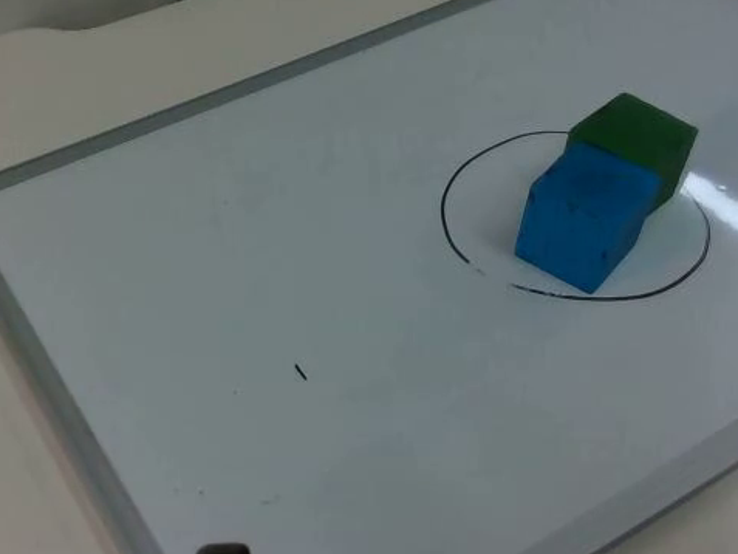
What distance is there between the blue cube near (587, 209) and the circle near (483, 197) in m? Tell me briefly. Best guess: 0.090 metres.
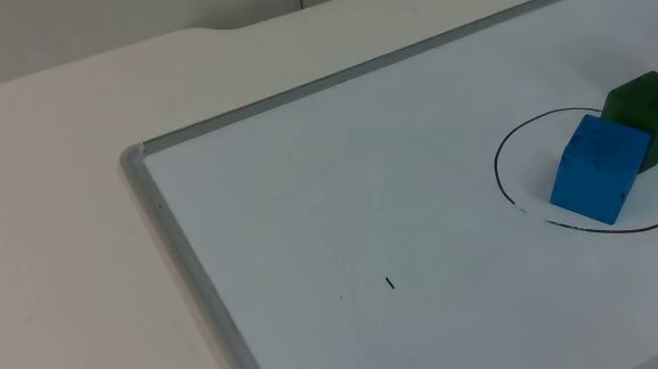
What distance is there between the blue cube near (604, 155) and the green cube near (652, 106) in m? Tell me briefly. Best guess: 0.064 metres.
